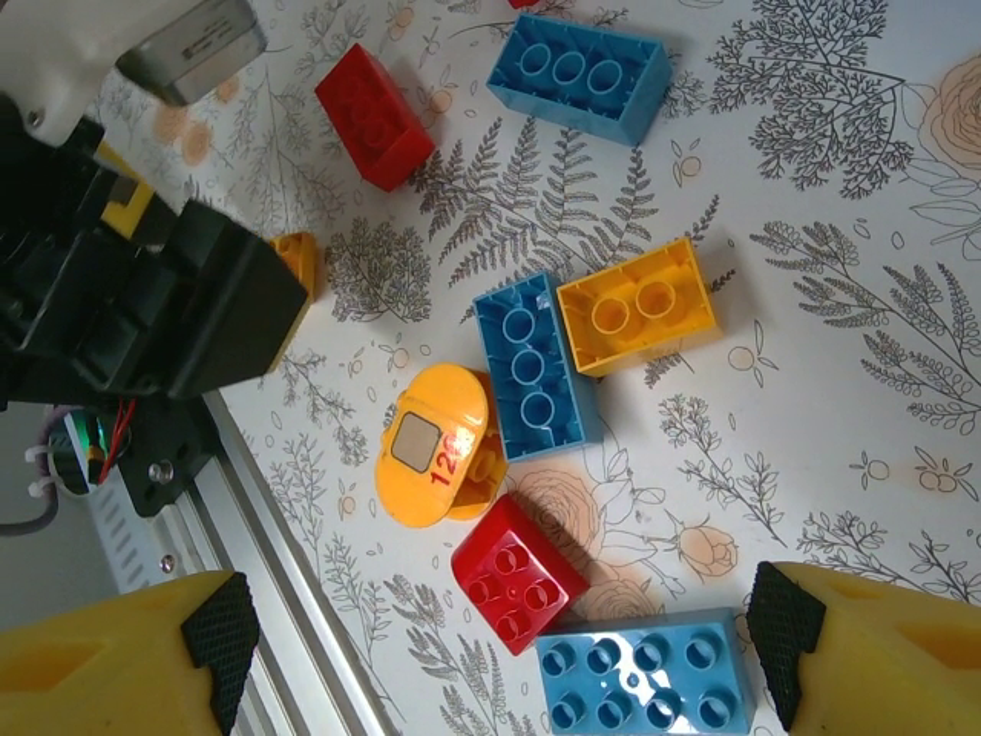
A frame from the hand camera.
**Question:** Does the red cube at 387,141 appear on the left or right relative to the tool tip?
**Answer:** left

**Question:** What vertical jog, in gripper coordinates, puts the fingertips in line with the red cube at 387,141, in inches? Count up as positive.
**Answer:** 2.0

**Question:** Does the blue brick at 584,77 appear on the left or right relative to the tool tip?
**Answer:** right

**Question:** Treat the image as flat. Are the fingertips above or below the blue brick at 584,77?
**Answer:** below

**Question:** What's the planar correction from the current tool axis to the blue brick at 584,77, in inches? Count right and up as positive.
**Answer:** 1.3, 3.0

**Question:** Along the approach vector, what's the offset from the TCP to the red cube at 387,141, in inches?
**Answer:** 8.5

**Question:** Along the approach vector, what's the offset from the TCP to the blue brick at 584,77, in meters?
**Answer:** 0.177

